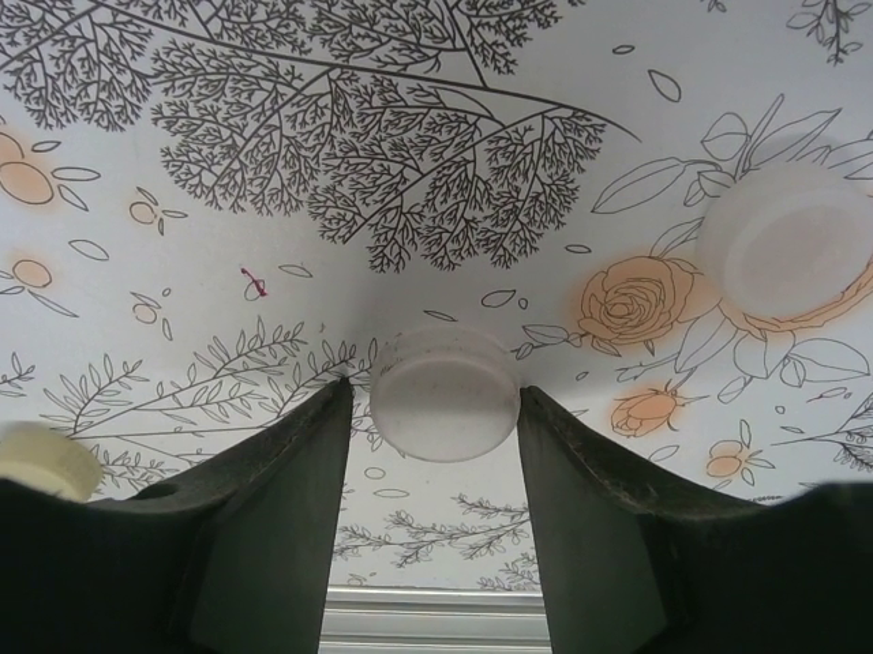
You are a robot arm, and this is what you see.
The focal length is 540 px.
[INFO] deeper object, the white cap seen at (444, 393) vs the pale cap seen at (798, 245): The white cap
[INFO] the pale cap seen at (798, 245) distance from the white cap seen at (444, 393): 8.4 centimetres
